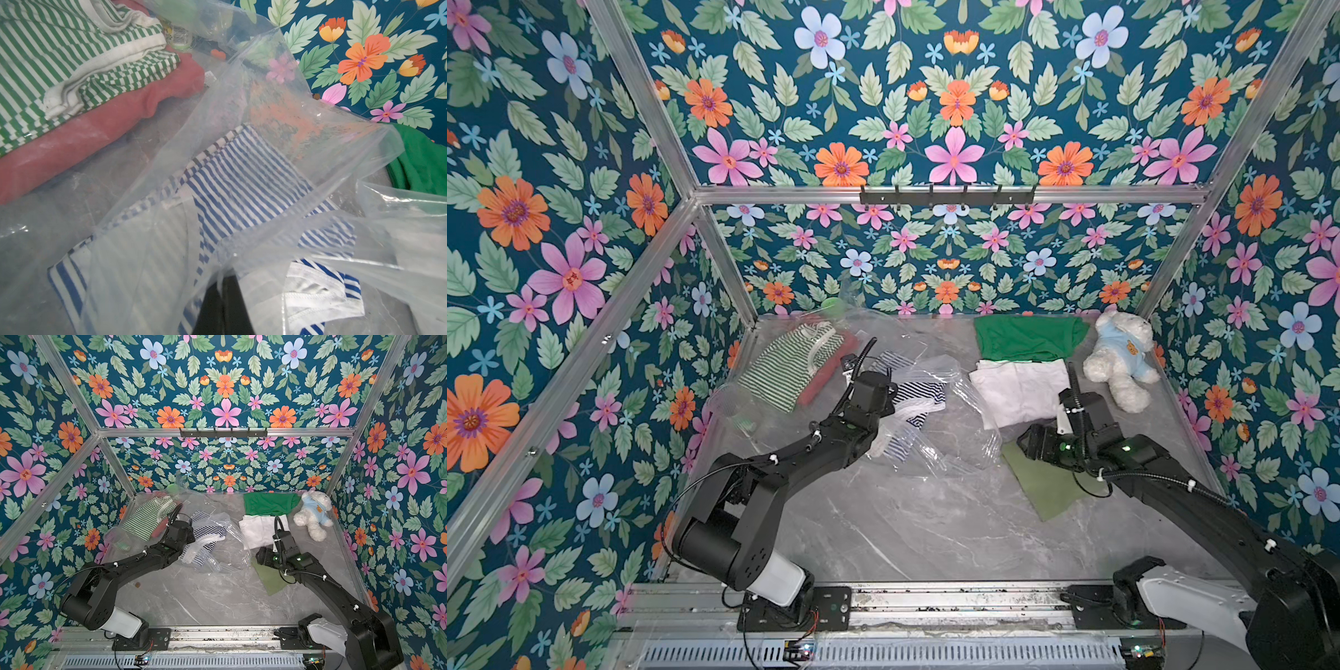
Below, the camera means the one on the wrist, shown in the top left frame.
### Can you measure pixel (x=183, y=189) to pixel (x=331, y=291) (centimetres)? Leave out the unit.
19

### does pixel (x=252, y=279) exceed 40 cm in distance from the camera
no

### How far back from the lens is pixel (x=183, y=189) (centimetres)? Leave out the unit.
22

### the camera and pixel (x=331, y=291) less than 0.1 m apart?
no

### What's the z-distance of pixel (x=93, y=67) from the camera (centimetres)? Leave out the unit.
21

